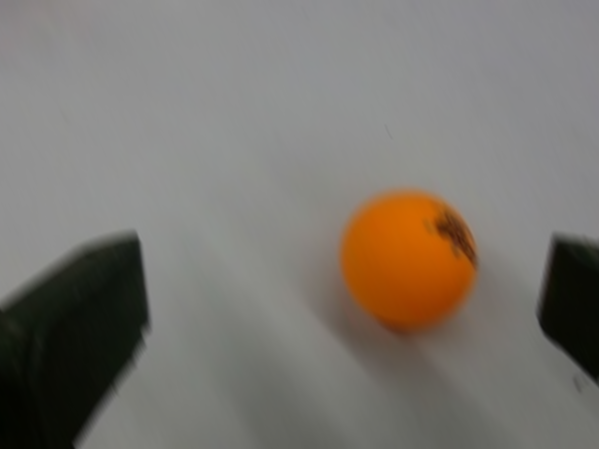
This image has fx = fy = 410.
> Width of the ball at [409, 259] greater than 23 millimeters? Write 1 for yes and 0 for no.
1
